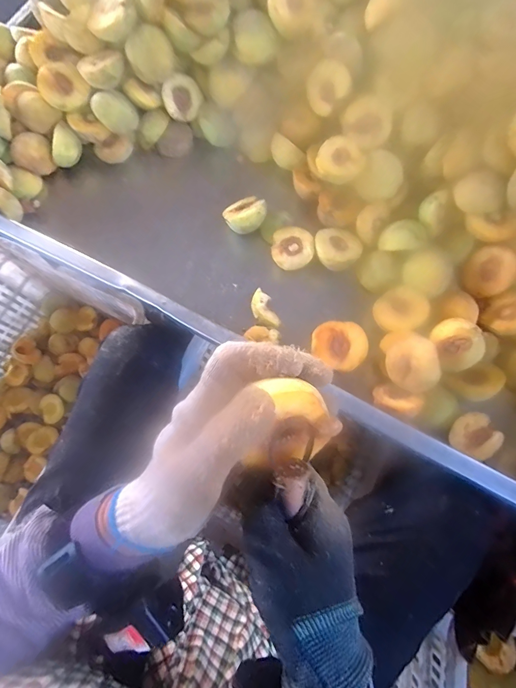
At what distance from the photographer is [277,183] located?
558mm

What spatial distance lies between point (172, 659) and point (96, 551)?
0.476 ft

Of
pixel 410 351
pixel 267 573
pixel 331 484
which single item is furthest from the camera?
pixel 331 484

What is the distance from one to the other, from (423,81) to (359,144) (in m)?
0.102

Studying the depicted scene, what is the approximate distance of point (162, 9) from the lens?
0.475 metres

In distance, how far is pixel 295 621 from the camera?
0.618 feet

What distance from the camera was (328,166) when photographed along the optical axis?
1.516ft

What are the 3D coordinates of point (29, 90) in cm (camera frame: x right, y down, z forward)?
(-32.7, -36.2, 51.7)

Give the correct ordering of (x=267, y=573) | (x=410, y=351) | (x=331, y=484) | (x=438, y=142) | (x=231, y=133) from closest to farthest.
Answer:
(x=267, y=573) → (x=410, y=351) → (x=438, y=142) → (x=231, y=133) → (x=331, y=484)

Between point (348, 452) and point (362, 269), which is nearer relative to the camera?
point (362, 269)

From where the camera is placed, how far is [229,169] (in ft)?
1.847

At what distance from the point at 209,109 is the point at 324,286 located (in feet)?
1.046

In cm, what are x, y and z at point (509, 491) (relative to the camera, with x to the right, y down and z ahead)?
(26.3, 15.5, 37.8)

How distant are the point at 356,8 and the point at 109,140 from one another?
38.4cm

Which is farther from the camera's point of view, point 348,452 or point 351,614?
point 348,452

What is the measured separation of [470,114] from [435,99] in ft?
0.153

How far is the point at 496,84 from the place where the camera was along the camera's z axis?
420mm

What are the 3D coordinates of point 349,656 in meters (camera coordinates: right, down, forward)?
(0.048, 0.165, 0.191)

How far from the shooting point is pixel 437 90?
446mm

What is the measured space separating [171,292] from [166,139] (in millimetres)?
261

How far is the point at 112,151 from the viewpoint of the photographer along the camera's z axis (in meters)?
0.561

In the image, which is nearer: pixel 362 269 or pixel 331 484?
pixel 362 269

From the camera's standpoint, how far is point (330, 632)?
0.190m
